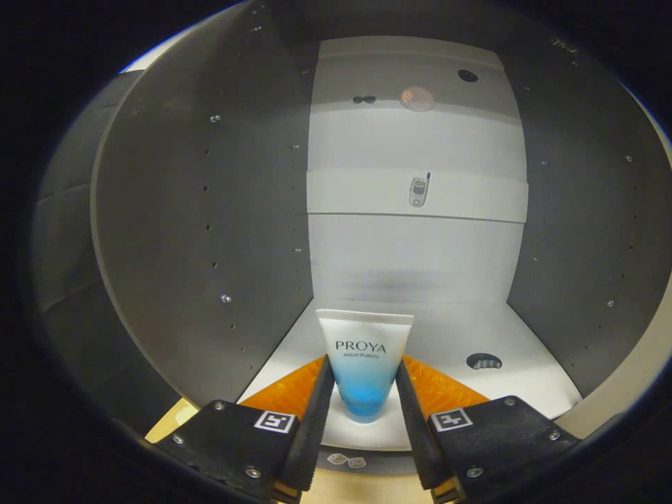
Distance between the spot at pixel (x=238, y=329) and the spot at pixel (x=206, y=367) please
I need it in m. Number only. 0.058
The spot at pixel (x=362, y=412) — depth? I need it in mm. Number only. 115
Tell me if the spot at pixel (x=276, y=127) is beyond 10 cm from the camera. Yes.
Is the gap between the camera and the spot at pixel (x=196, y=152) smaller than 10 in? Yes.
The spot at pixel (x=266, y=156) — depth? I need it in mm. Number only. 222
